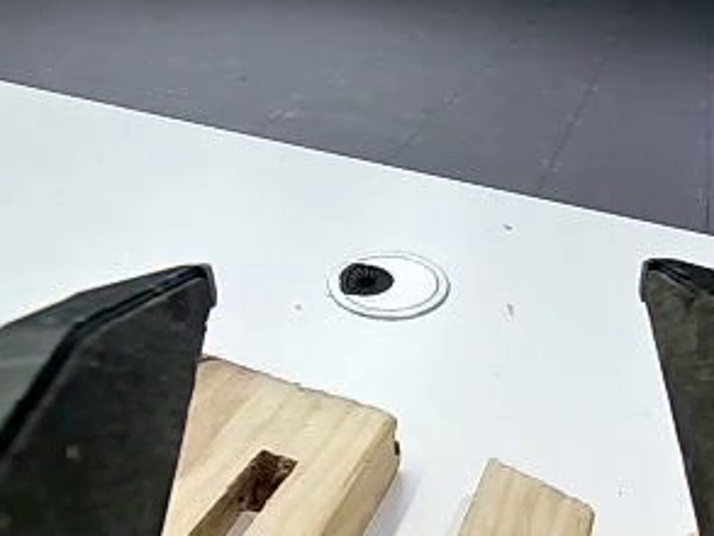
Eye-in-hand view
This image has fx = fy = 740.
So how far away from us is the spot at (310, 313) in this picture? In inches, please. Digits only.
13.7
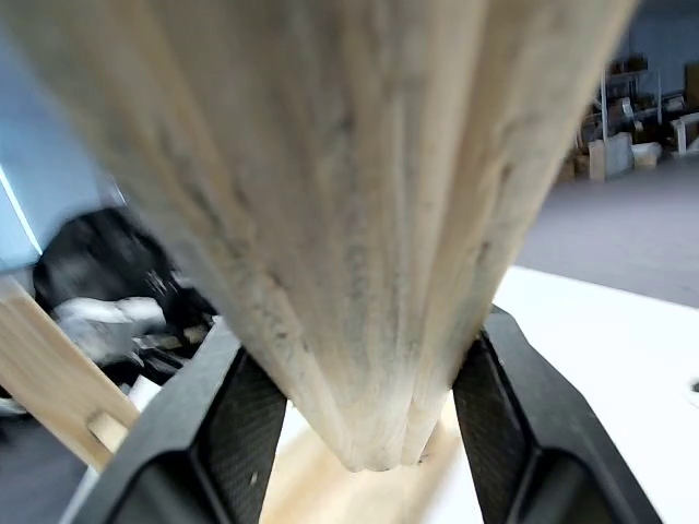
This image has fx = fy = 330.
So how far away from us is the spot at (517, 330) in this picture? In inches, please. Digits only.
2.7
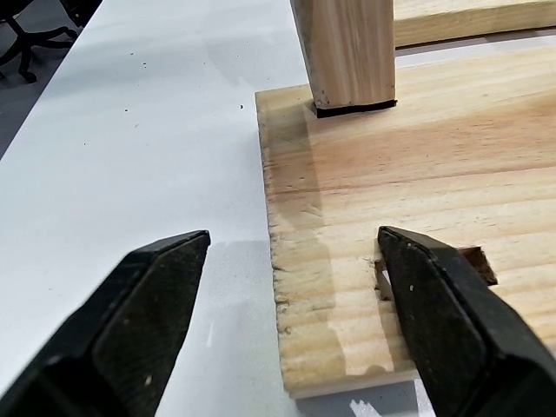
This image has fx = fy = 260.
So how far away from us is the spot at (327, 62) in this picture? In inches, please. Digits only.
4.6
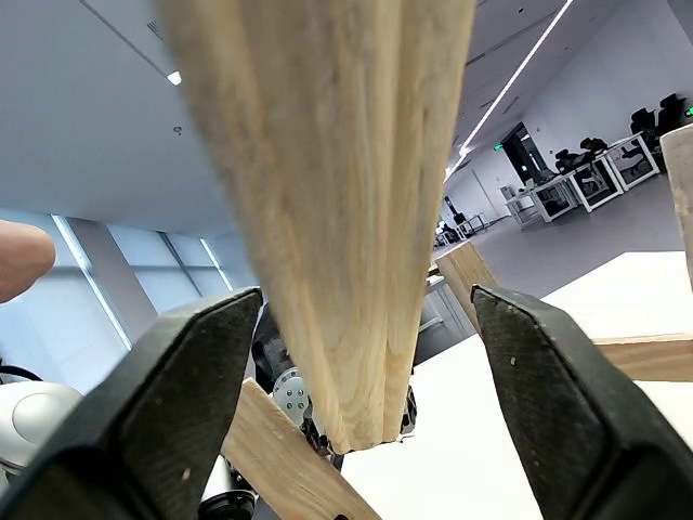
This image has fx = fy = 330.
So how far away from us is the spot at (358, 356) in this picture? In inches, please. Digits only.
3.8
